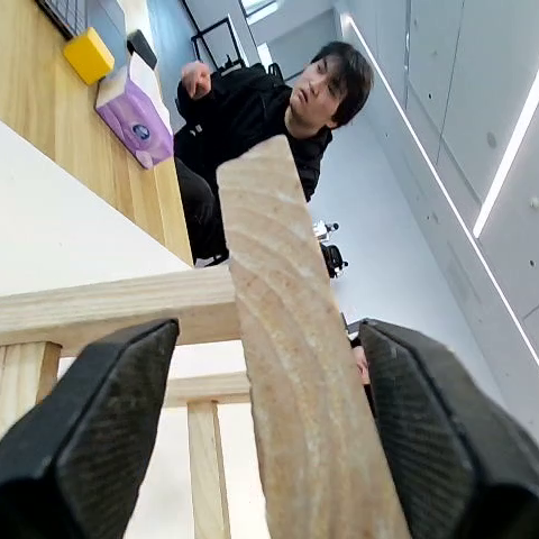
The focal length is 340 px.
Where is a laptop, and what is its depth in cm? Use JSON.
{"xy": [73, 16], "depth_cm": 54.0}
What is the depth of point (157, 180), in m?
0.66
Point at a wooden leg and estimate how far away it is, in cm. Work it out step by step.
Pixel: (206, 442)
Edge pixels: (191, 471), (224, 469)
Span in pixels = √((224 - 191)² + (471 - 469)²) = 33 px
Real span ≈ 2.0 cm
Distance from the camera = focal length · real span / span in pixels = 340 · 2.0 / 33 = 20.6 cm
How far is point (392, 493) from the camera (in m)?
0.07
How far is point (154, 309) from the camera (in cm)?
11.2
